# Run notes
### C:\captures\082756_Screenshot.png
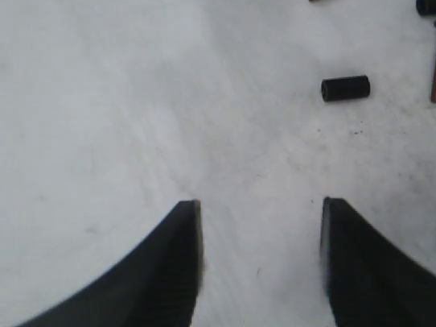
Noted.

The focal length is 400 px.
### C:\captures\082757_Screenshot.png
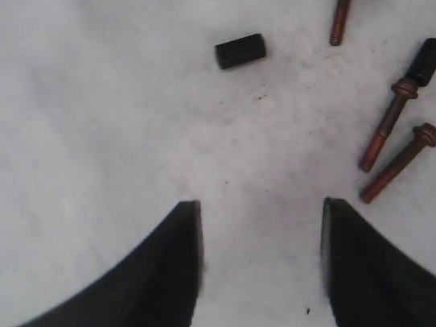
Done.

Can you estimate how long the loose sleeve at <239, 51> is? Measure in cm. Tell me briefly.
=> 3.6 cm end to end.
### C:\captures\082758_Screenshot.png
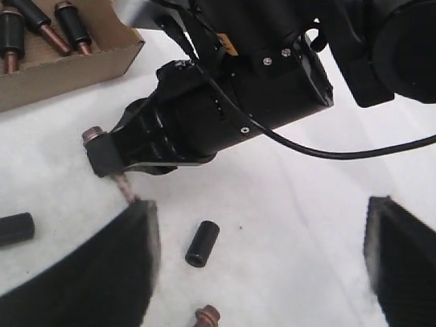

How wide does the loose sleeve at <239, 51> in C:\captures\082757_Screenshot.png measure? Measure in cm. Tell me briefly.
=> The loose sleeve at <239, 51> in C:\captures\082757_Screenshot.png: about 1.8 cm.
